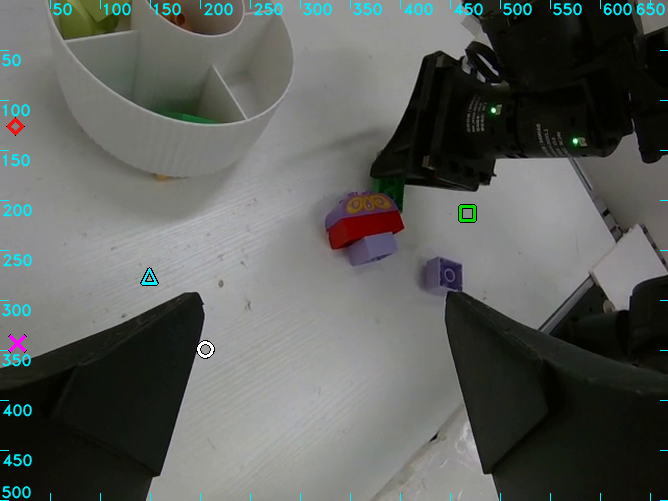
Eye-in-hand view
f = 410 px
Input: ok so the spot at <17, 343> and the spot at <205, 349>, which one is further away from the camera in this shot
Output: the spot at <205, 349>
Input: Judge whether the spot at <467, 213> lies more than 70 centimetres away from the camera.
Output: no
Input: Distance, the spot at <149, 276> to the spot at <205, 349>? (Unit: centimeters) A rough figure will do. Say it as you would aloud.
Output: seven centimetres
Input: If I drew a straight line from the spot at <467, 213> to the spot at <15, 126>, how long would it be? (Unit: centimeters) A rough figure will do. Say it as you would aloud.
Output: forty-two centimetres
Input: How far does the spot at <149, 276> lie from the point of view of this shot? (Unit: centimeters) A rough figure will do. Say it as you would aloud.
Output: twenty-nine centimetres
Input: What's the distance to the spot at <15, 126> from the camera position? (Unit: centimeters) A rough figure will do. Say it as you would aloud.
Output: twenty-eight centimetres
